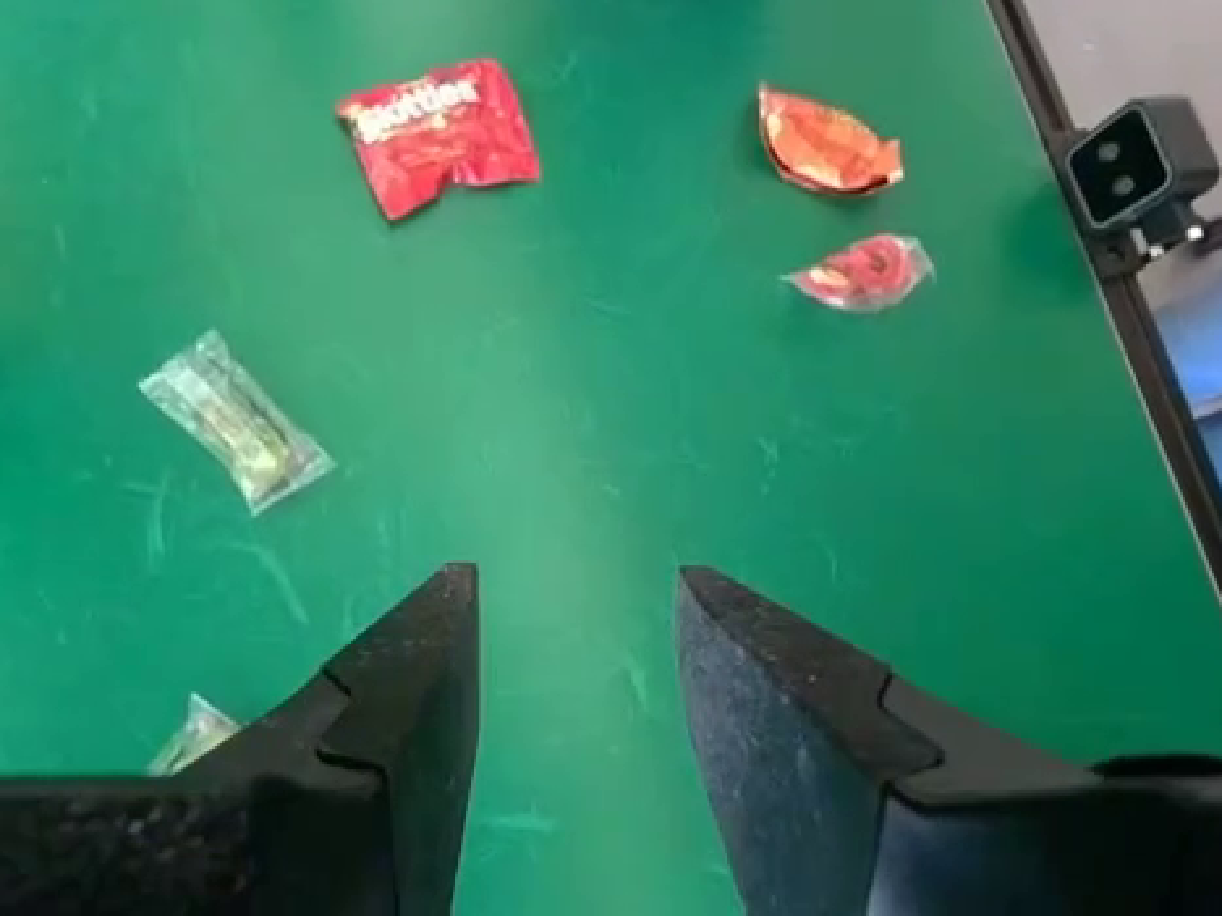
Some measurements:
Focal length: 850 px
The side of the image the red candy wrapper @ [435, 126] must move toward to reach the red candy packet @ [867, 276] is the right.
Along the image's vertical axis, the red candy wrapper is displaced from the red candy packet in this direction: up.
